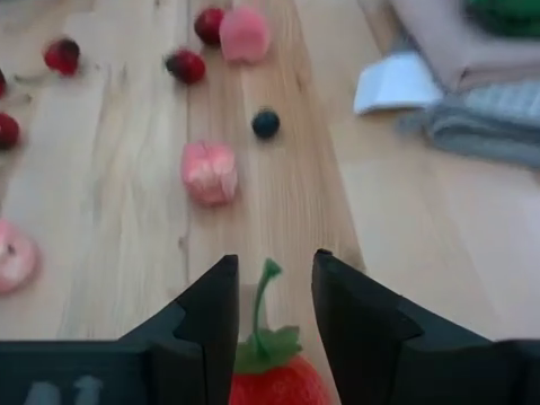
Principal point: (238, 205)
Q: Estimate the position of the tiny dark bead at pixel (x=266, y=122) with respect to the gripper's fingertips: three numbers x, y, z in cm, camera axes x right, y down, z forward.
A: [0.4, -6.3, 8.2]
